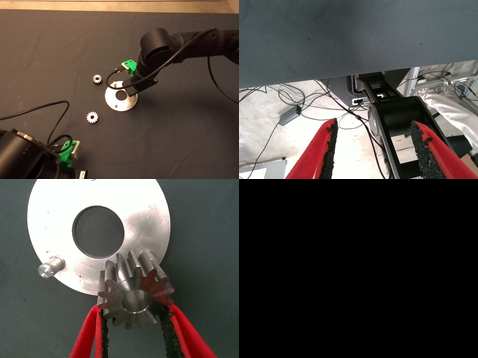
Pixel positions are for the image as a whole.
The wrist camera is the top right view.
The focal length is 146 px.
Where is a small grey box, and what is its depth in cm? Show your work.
Position in the image: (289, 116)
Edge pixels: (278, 122), (301, 108)
Size in pixels = √((301 − 278)² + (122 − 108)²) = 27 px
Physical size ≈ 24.1 cm
Depth = focal length × physical size / size in pixels = 146 × 24.1 / 27 = 130.3 cm
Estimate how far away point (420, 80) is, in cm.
129.9
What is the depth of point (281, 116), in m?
1.35
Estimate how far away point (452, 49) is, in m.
0.16
